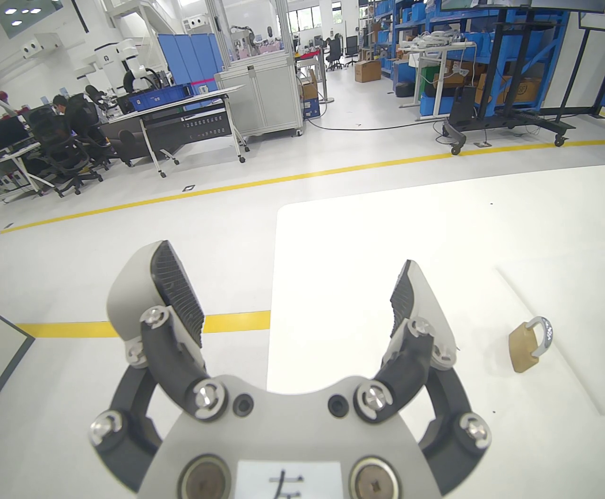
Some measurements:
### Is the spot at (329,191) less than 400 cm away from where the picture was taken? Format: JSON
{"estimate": true}

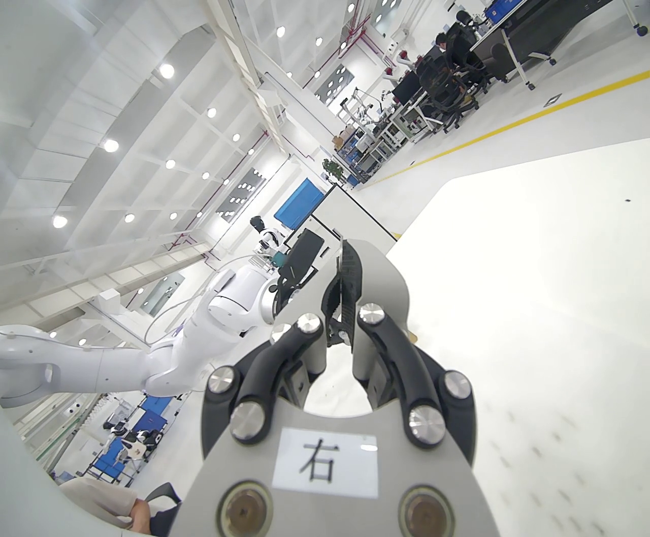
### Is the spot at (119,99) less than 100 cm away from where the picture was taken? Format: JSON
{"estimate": false}

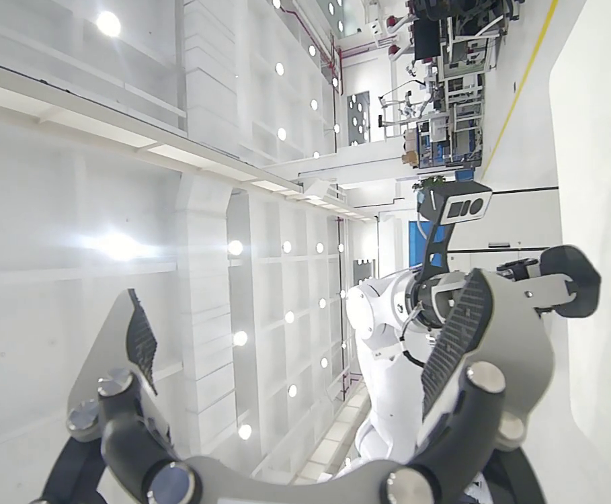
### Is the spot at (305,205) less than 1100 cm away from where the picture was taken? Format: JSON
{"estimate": true}

